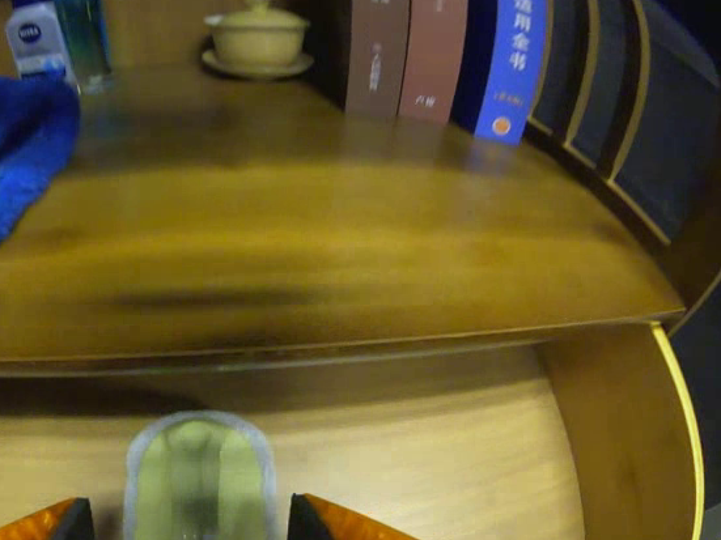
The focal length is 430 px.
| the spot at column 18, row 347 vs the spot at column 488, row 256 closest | the spot at column 18, row 347 |
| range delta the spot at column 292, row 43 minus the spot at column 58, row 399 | 8.9 cm |
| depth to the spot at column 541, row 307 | 15.8 cm |
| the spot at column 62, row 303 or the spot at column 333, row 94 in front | the spot at column 62, row 303 |
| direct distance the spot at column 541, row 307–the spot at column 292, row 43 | 25.9 cm |
